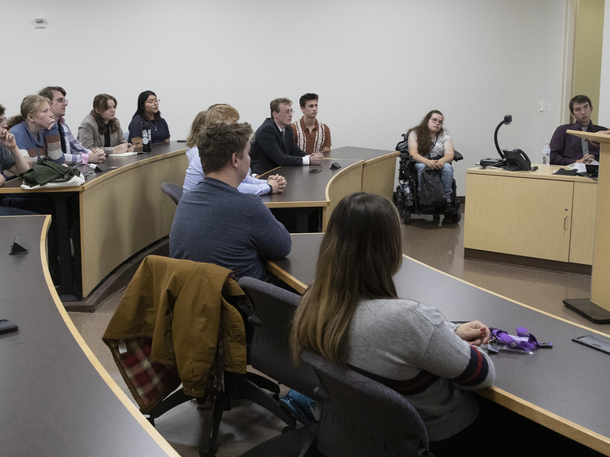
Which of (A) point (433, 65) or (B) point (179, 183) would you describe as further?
(A) point (433, 65)

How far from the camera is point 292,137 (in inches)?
237

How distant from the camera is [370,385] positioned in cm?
163

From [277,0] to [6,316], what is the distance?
669cm

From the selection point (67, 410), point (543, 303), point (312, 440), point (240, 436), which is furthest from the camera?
point (543, 303)

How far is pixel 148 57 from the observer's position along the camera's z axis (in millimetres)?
7851

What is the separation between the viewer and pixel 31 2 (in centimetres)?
753

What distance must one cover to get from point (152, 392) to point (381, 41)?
652 centimetres

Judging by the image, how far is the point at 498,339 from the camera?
76.2 inches

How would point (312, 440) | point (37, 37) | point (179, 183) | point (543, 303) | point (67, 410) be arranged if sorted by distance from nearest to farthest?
point (67, 410) → point (312, 440) → point (543, 303) → point (179, 183) → point (37, 37)

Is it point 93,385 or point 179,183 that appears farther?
point 179,183

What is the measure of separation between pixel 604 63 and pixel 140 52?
15.4 ft

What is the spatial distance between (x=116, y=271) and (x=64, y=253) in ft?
2.72

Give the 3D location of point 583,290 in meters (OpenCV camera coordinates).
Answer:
(1.78, 0.40, 4.80)

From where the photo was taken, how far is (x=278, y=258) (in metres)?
2.74

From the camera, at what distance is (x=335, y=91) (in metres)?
8.24

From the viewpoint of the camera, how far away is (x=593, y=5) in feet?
26.3

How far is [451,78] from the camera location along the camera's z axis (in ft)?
27.3

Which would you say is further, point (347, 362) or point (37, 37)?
point (37, 37)

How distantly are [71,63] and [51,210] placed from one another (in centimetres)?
392

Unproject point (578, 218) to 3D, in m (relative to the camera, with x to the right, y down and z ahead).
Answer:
(1.85, -0.07, 5.09)

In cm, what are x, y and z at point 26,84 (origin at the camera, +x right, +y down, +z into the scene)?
(-318, -166, 767)

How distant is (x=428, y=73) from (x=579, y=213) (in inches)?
144
